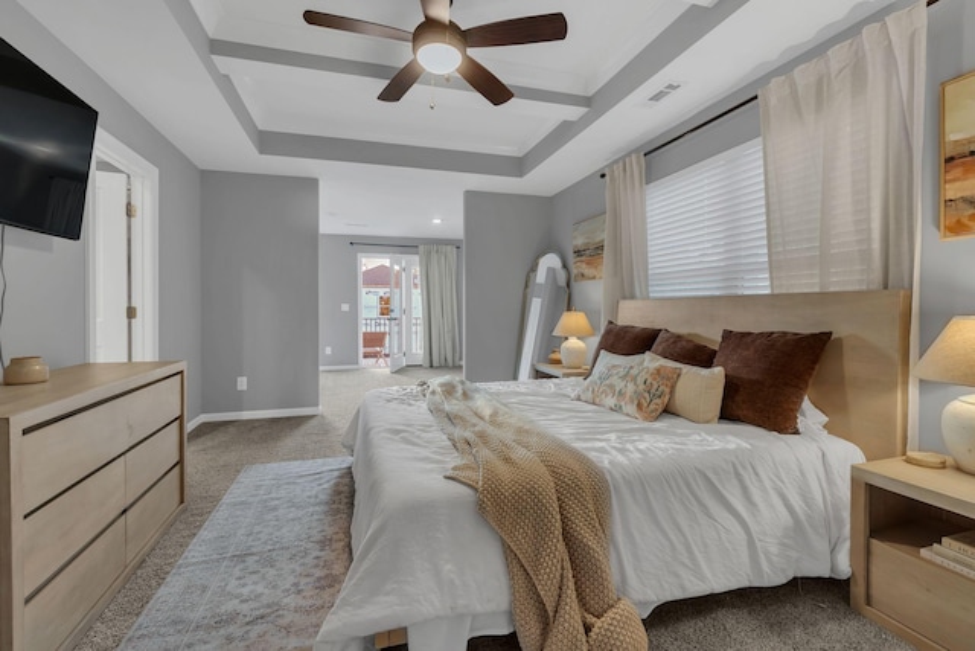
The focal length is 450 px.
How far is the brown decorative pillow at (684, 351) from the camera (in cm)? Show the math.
Endpoints: (655, 340), (714, 358)
Physical size: about 35.2 cm
Apparent size = sqrt((714 - 655)^2 + (358 - 340)^2) = 62 px
Distance from the camera = focal length * physical size / apparent size = 450 * 35.2 / 62 = 255.5 cm
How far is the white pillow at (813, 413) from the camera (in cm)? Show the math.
Endpoints: (800, 405), (828, 420)
Physical size: about 14.4 cm
Apparent size = sqrt((828 - 800)^2 + (420 - 405)^2) = 32 px
Distance from the camera = focal length * physical size / apparent size = 450 * 14.4 / 32 = 202.5 cm
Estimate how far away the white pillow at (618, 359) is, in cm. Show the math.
Endpoints: (591, 370), (645, 354)
Physical size: about 34.9 cm
Apparent size = sqrt((645 - 591)^2 + (370 - 354)^2) = 56 px
Distance from the camera = focal length * physical size / apparent size = 450 * 34.9 / 56 = 280.4 cm
